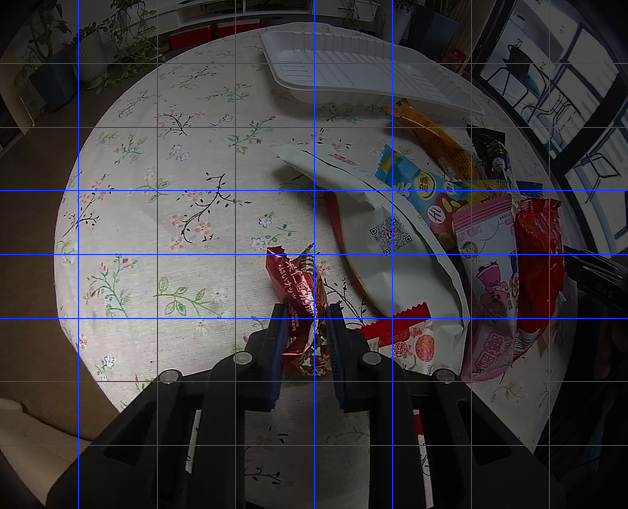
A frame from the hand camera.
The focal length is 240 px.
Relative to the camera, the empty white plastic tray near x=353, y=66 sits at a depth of 28.5 cm.
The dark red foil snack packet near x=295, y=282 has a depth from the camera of 11.0 cm.
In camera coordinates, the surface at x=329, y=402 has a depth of 12.1 cm.
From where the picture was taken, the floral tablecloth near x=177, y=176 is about 17.2 cm away.
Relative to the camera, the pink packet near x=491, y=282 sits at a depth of 10.6 cm.
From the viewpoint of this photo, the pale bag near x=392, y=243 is 12.5 cm away.
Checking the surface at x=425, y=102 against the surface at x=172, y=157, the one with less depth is the surface at x=172, y=157.
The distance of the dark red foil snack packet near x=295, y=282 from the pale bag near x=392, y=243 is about 5.7 cm.
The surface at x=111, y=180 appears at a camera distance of 16.4 cm.
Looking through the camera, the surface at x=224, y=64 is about 26.0 cm away.
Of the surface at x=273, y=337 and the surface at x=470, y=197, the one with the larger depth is the surface at x=470, y=197.
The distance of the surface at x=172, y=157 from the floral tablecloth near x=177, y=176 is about 2.7 cm.
